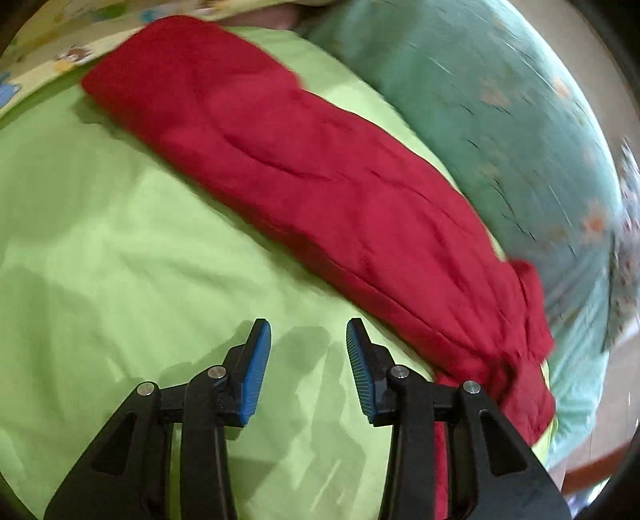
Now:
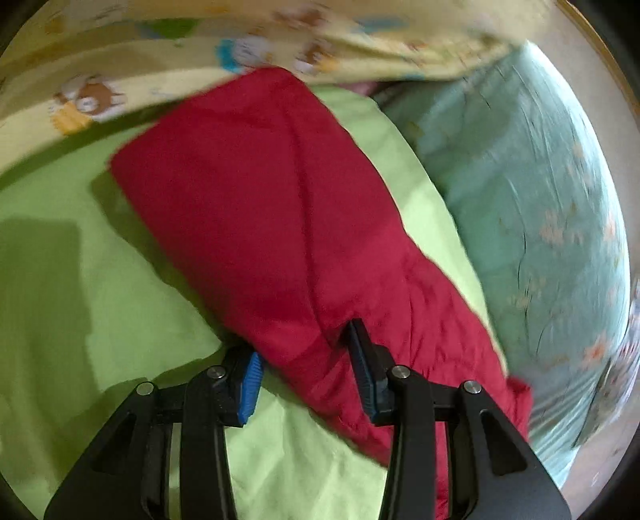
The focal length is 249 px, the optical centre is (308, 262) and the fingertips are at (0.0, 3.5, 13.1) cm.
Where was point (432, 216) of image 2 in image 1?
[364, 101]
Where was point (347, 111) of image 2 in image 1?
[262, 38]
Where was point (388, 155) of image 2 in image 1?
[308, 63]
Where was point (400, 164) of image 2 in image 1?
[322, 68]
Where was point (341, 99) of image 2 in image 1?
[256, 33]
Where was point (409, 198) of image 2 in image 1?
[332, 89]
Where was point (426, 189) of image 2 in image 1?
[353, 83]
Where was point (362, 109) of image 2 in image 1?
[278, 37]
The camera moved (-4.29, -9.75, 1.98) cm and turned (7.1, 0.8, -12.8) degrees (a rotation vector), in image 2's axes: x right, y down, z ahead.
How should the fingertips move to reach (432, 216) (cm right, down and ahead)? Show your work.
Same point in image 1: (364, 101)
Lens distortion: too large to triangulate
Depth ≈ 27.9 cm
Right of the camera ≈ 15.4 cm
Down from the camera ≈ -5.7 cm
From the fingertips = (right, down, depth) - fingertips = (15.4, -5.7, 27.9) - (0.0, 3.5, 13.1) = (15.4, -9.2, 14.8) cm
Would closing now pinch that exact spot? no
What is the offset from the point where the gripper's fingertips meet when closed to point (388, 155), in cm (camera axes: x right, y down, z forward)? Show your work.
Same point in image 1: (308, 63)
Lens distortion: significant, but it mostly cancels in the depth
With the camera's turn undone = (308, 63) rotated by (-7.1, -0.8, 12.8) degrees = (342, 113)
Parallax in x = 342 - 388 = -46 px
Pixels from centre = 342 - 308 = 34 px
Depth = (focal length × move right - pixels from centre × move ahead) / parallax = (249 × (-4.29) - 34 × 1.98) / (-46) = (-1068.21 - 67.32) / (-46) = -1135.53 / (-46) = 24.7 cm
Right of the camera ≈ 8.9 cm
Down from the camera ≈ -11.9 cm
From the fingertips = (right, down, depth) - fingertips = (8.9, -11.9, 24.7) - (0.0, 3.5, 13.1) = (8.9, -15.4, 11.6) cm
Would closing now pinch that exact spot? no
